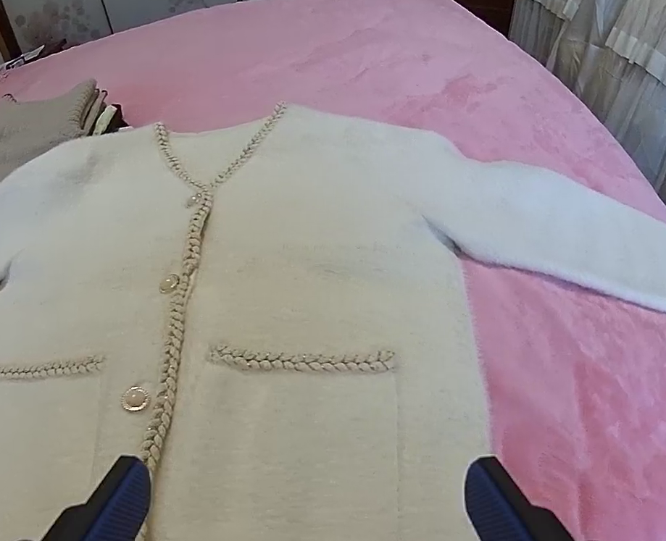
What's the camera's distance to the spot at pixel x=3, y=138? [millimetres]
586 millimetres
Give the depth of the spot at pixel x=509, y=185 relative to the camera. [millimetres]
471 millimetres
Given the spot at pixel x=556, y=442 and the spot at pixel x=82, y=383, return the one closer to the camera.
the spot at pixel x=556, y=442
